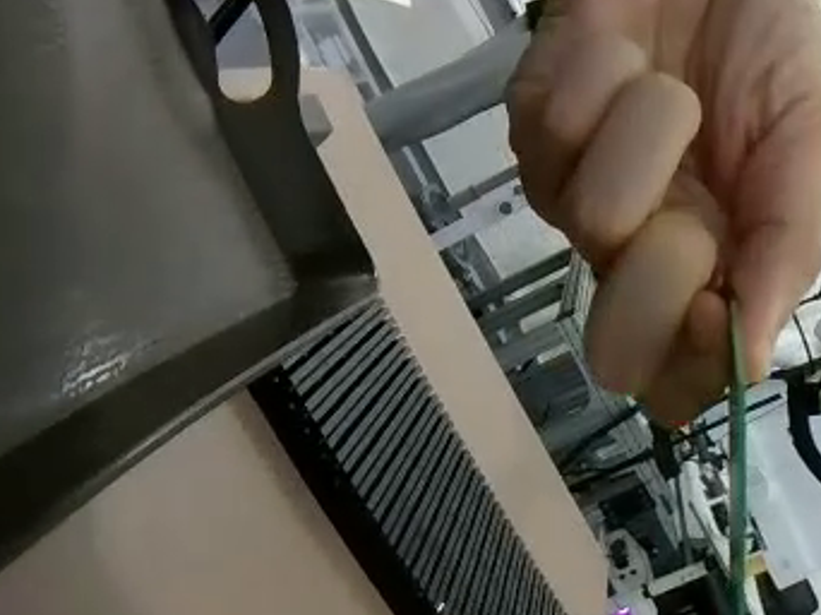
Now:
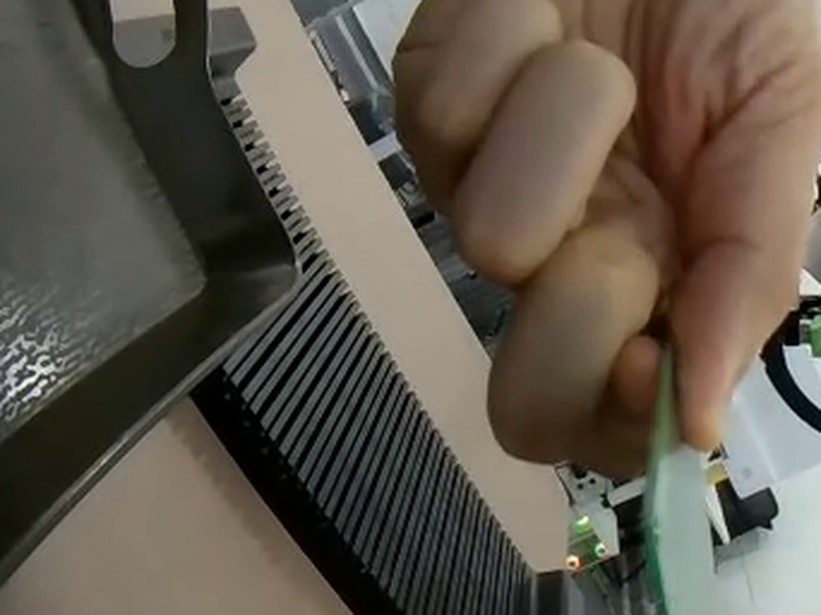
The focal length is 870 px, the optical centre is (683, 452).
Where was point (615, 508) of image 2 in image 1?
[656, 598]
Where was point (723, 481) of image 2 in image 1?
[763, 573]
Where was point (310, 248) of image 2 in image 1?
[378, 312]
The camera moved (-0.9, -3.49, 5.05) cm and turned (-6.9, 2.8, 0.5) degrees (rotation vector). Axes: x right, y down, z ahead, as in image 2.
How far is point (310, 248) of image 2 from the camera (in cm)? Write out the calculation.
Match in image 1: (378, 312)
Lens distortion: too large to triangulate
Depth ≈ 47.6 cm
